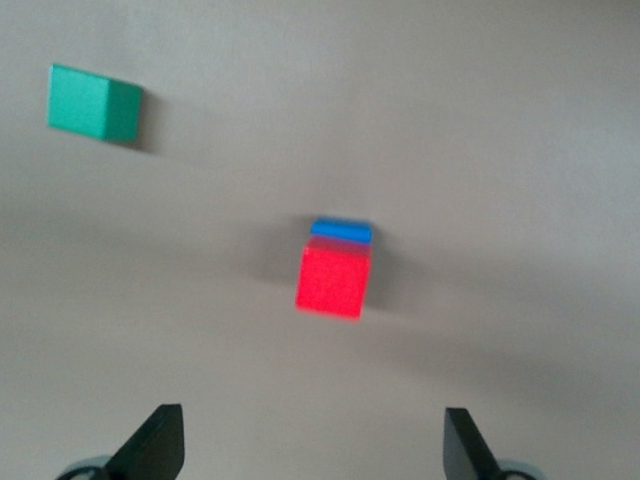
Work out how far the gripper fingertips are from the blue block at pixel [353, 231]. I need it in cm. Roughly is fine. 22 centimetres
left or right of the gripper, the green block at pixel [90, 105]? left
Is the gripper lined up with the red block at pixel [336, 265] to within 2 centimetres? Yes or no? no
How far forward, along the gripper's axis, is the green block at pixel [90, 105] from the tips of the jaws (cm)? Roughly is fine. 21 centimetres
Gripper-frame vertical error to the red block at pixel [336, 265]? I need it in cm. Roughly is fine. up by 4 centimetres
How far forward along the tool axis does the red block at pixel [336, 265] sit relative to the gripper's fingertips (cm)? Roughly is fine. 15 centimetres
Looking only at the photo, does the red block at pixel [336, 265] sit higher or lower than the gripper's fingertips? higher
